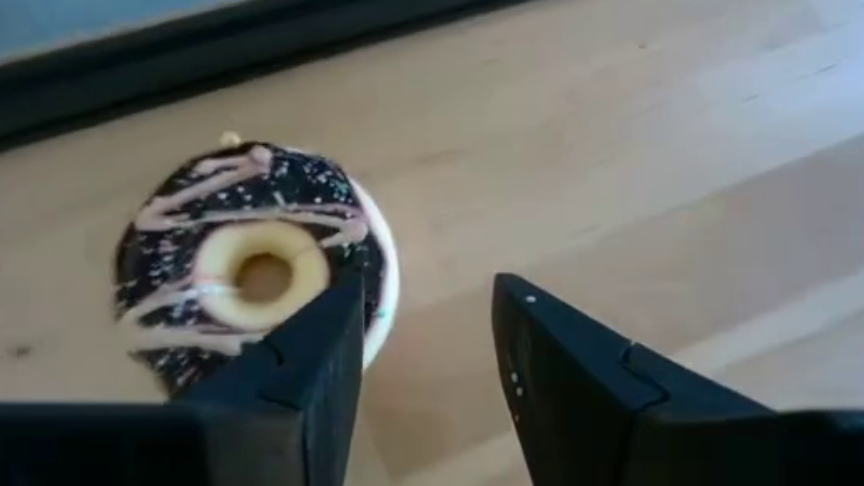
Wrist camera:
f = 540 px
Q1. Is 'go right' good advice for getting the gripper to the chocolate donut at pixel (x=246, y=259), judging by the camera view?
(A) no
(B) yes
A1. A

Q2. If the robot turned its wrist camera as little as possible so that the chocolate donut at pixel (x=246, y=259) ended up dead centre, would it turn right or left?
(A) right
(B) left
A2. B

